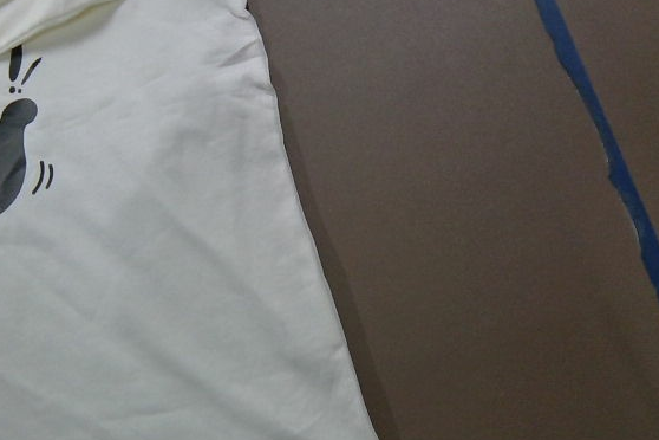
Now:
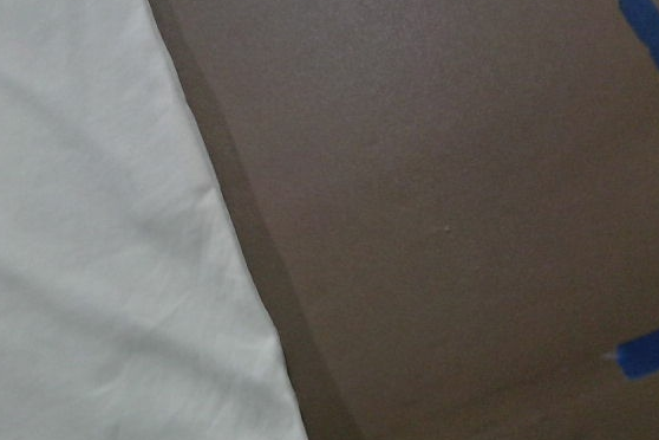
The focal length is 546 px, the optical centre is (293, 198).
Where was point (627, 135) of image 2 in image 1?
[631, 350]
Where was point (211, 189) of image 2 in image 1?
[342, 346]
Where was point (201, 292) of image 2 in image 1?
[330, 414]
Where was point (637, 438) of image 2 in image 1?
out of view
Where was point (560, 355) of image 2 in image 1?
out of view
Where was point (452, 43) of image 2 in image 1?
[519, 261]
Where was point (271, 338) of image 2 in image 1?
out of view
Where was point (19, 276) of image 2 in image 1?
[200, 381]
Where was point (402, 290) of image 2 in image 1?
[467, 432]
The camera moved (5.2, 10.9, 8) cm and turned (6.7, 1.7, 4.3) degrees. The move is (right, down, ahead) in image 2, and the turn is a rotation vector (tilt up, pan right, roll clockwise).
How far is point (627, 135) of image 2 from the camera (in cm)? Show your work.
In image 1: (631, 350)
Lens distortion: small
With the camera's turn undone = (631, 350) rotated by (-6.7, -1.7, -4.3) degrees = (634, 392)
Shift in y = 392 - 135 = 257 px
Pixels from centre = 392 - 198 = 194 px
Depth = (focal length * move down - pixels from centre * move ahead) / shift = (546 * 10.9 - 194 * 8) / 257 = (5951.4 - 1552) / 257 = 4399.4 / 257 = 17.1 cm
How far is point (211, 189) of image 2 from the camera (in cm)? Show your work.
In image 1: (342, 346)
Lens distortion: small
With the camera's turn undone = (342, 346) rotated by (-6.7, -1.7, -4.3) degrees = (341, 413)
Shift in y = 413 - 189 = 224 px
Pixels from centre = 413 - 198 = 215 px
Depth = (focal length * move down - pixels from centre * move ahead) / shift = (546 * 10.9 - 215 * 8) / 224 = (5951.4 - 1720) / 224 = 4231.4 / 224 = 18.9 cm
